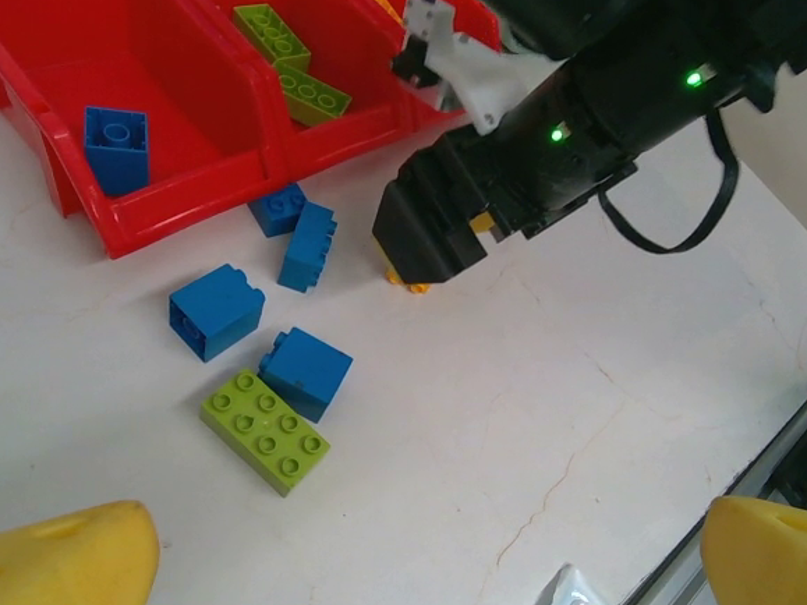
Operator: Am I supposed to move up or down in my camera frame to point at the green lego @ (314,102)?
Robot: up
Operator: I need to center on the green brick @ (246,414). Shift left or right?
Robot: left
Operator: The blue brick @ (215,311) left of the gripper? Yes or no?
Robot: yes
Operator: How far back from the lens is the green lego @ (314,102)?
Robot: roughly 16.3 inches
